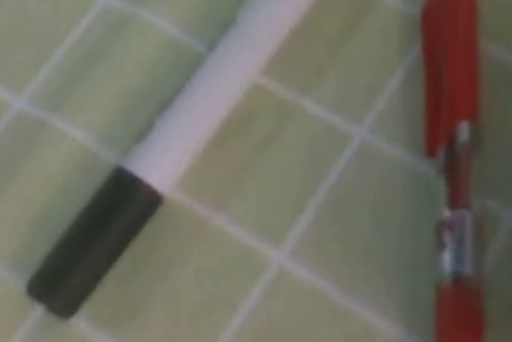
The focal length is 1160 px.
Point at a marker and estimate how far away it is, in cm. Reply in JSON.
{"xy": [138, 184], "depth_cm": 30.7}
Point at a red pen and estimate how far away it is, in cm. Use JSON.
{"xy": [451, 10], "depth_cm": 32.8}
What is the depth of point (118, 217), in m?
0.304
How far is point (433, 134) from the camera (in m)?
0.315
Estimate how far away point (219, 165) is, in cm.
32.1
